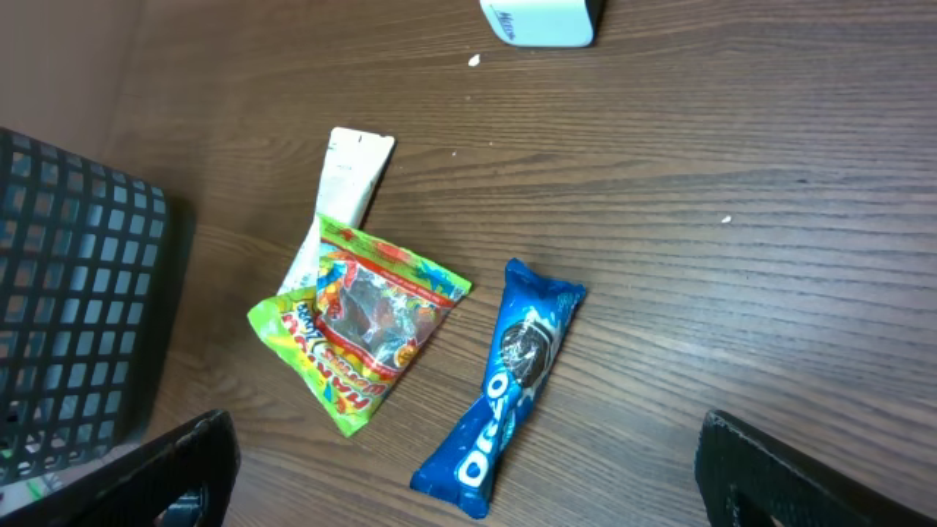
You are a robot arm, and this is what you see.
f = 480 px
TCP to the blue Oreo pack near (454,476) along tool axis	17cm.
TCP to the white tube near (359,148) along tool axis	40cm.
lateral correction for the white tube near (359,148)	Left 11cm.
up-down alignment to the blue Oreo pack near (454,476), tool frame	Down 20cm.
